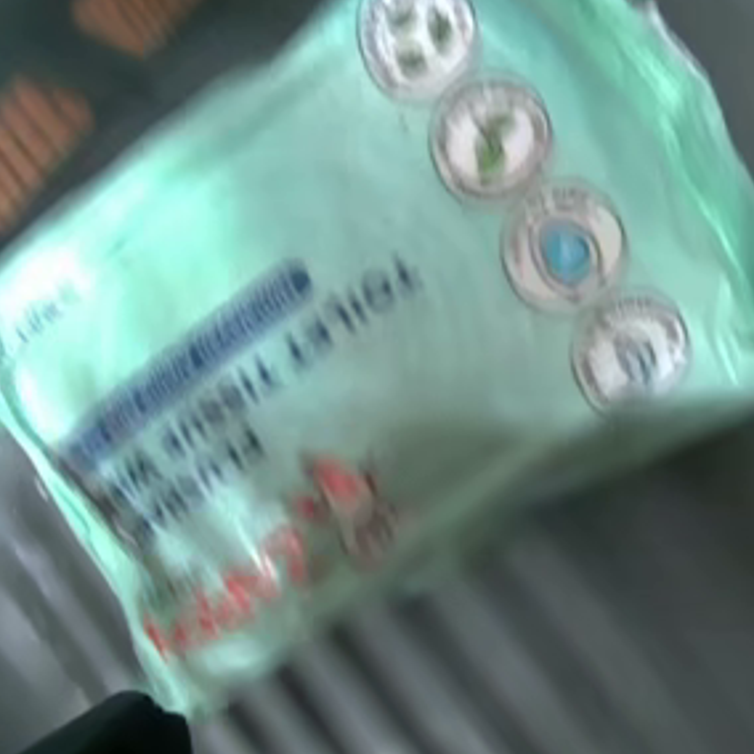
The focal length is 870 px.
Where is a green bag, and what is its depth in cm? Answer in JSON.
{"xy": [404, 296], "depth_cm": 10.8}
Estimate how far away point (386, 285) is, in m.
0.108
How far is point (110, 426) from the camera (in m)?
0.118
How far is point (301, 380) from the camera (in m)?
0.111
